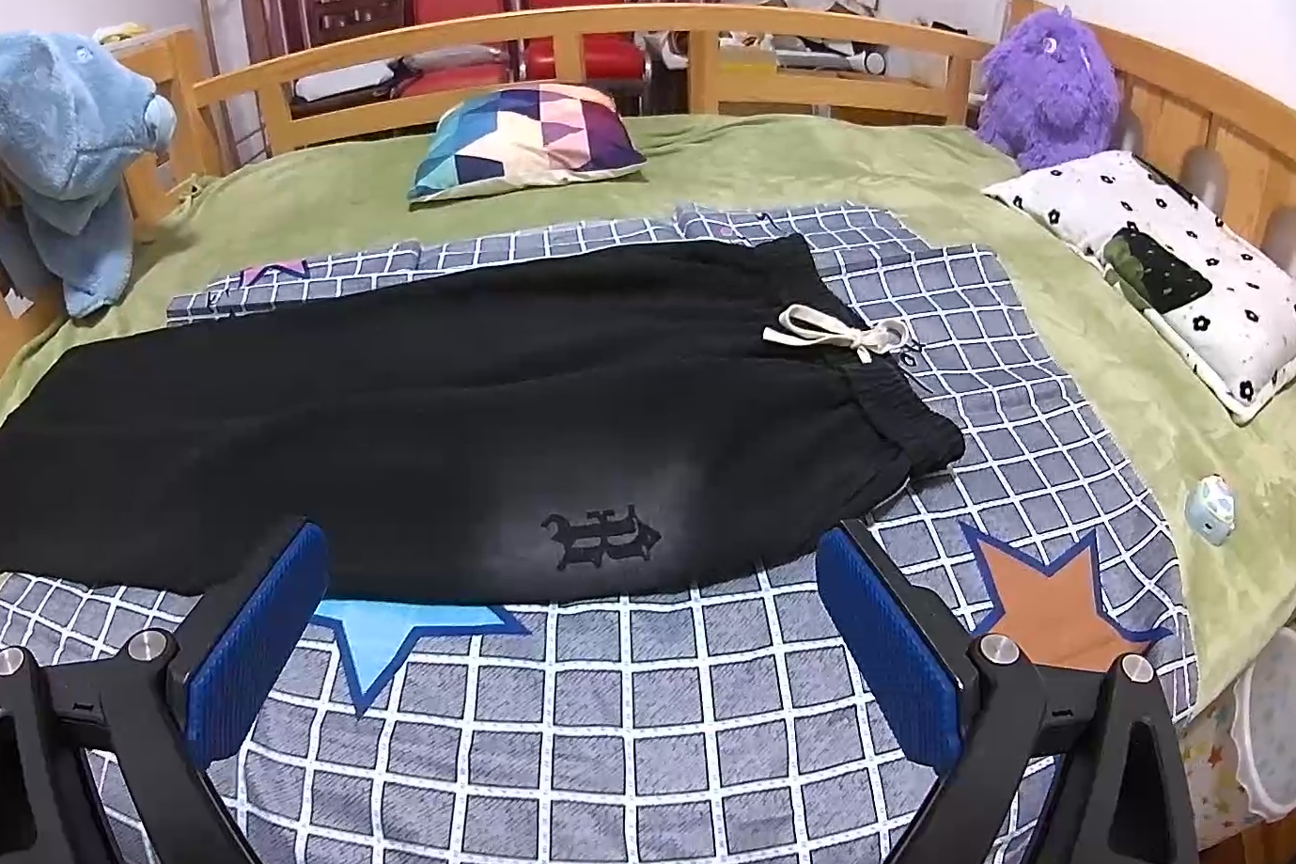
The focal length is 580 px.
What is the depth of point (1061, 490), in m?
0.328
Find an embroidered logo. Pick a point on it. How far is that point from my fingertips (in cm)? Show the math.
Where the fingertips would meet: at (578, 517), depth ≈ 12.9 cm
Embroidered logo: at (599, 534), depth ≈ 35.2 cm
Ahead = object depth - fingertip depth = 35.2 - 12.9 = 22.3 cm
Right of the fingertips ≈ 1.5 cm
Down from the fingertips ≈ 7.4 cm
Distance = √(ahead² + right² + down²) = √(22.3² + 1.5² + 7.4²) = 23.5 cm
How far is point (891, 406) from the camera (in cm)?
39.4
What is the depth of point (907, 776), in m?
0.202
